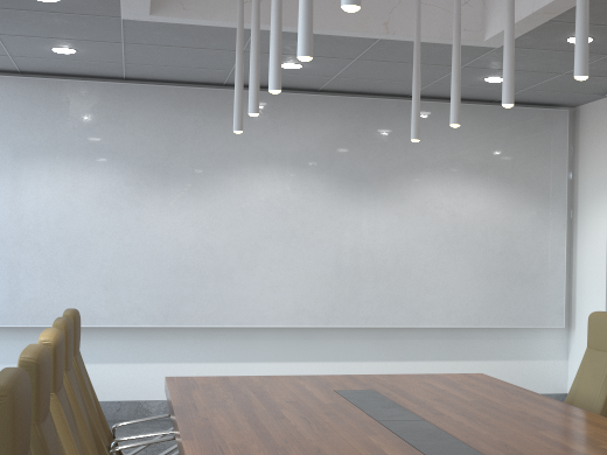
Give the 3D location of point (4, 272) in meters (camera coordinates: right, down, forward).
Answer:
(-2.92, 0.44, 10.52)

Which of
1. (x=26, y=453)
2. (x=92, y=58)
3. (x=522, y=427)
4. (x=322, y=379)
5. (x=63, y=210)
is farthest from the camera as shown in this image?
(x=63, y=210)

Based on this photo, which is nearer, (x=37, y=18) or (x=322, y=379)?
(x=322, y=379)

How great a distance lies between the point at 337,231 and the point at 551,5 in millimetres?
4585

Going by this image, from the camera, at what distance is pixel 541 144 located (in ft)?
37.6

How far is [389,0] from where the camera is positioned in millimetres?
8108

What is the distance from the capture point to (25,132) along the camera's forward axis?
416 inches

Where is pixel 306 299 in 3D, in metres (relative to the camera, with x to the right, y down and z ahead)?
(0.04, 0.76, 10.99)

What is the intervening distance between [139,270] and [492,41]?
4.47 m

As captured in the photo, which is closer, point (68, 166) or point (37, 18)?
point (37, 18)

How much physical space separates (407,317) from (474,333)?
88cm

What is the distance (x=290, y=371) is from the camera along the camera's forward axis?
36.6ft

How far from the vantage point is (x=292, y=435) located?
16.2ft

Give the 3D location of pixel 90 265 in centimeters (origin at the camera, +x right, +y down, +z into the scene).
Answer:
(-212, 38, 1065)

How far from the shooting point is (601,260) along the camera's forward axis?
10.9 metres

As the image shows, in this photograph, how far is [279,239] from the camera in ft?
35.9

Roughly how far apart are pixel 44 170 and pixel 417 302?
4.06m

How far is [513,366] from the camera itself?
1156 cm

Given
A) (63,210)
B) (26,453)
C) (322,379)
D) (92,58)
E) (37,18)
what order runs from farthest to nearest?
(63,210) → (92,58) → (37,18) → (322,379) → (26,453)

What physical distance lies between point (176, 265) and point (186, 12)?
3.57 m

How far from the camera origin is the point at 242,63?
299 inches

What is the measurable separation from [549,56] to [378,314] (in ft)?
11.8

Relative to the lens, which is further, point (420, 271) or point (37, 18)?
point (420, 271)
